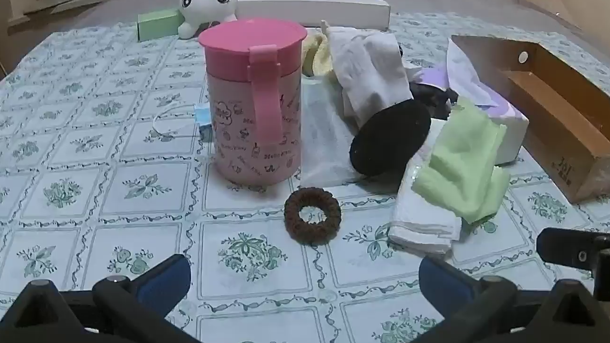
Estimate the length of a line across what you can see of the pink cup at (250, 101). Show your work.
Actual span ~ 7.8 cm
Edges: (210, 99), (300, 104)
Span in the image = sqrt((300 - 210)**2 + (104 - 99)**2) = 90 px
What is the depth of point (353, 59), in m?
0.34
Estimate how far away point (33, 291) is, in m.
0.07
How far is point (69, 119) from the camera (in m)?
0.41
